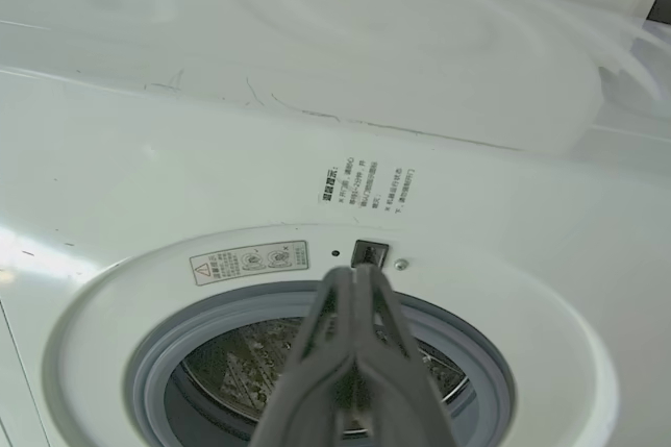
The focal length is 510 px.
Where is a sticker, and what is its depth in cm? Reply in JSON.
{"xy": [274, 256], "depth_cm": 34.2}
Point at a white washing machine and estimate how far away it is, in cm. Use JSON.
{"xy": [126, 114], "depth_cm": 25.9}
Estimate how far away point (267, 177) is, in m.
0.28
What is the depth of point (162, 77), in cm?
26.0
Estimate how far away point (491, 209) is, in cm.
29.3
